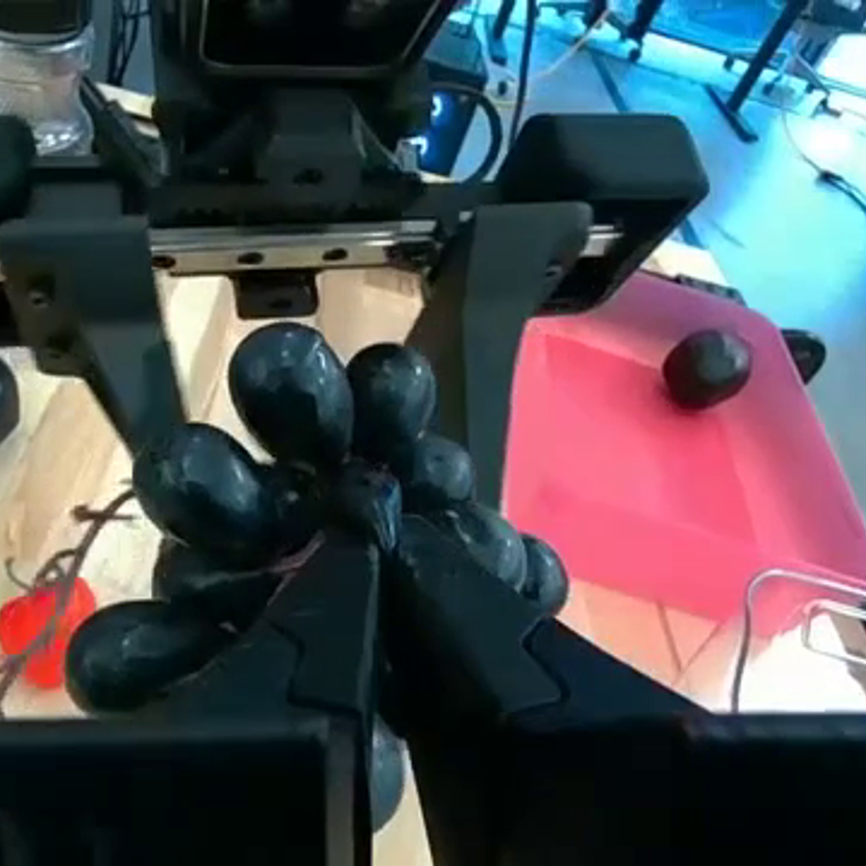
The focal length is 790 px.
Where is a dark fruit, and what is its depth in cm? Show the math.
Location: (706, 369)
Edge pixels: (691, 334), (723, 398)
Size in the image = √((723 - 691)² + (398 - 334)²) = 72 px
Actual size ≈ 5.1 cm
Distance = focal length · actual size / size in the image = 790 · 5.1 / 72 = 56.0 cm
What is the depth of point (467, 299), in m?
0.168
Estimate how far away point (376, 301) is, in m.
0.581
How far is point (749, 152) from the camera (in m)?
4.001
